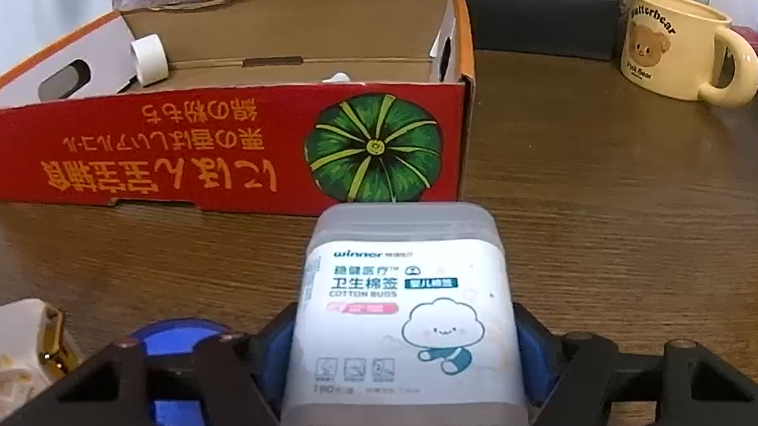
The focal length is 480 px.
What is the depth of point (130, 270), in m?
0.197
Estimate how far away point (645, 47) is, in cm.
35.5
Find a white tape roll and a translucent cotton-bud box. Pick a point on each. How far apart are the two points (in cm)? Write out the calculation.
White tape roll: pixel (151, 60), depth ≈ 36.7 cm
Translucent cotton-bud box: pixel (405, 313), depth ≈ 11.3 cm
Gap in the image plane ≈ 27.2 cm
Depth gap = 36.7 - 11.3 = 25.4 cm
Straight-line distance = √(gap in the image plane² + depth gap²) = √(27.2² + 25.4²) = 37.2 cm
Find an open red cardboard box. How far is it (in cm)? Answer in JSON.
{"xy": [211, 155], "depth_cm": 20.8}
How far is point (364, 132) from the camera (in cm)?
19.7
